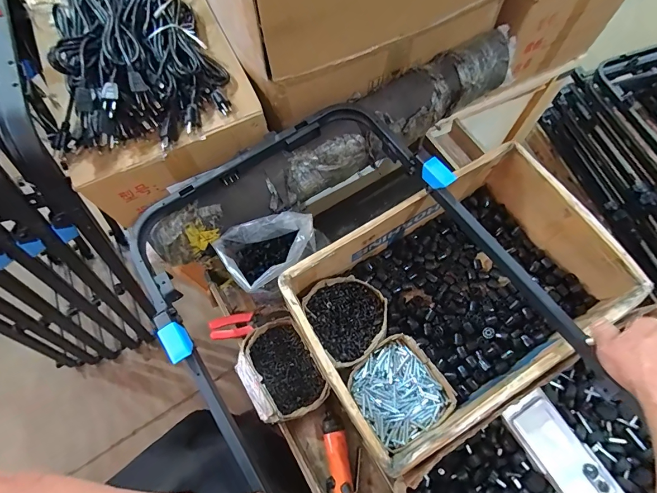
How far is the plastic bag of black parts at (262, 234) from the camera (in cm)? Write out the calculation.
Endpoints: (231, 276), (311, 214)
True span ~ 19.8 cm
Span in the image = sqrt((311 - 231)**2 + (276 - 214)**2) = 101 px
Focal length ~ 370 px
Depth = focal length * true span / span in the image = 370 * 19.8 / 101 = 72.5 cm
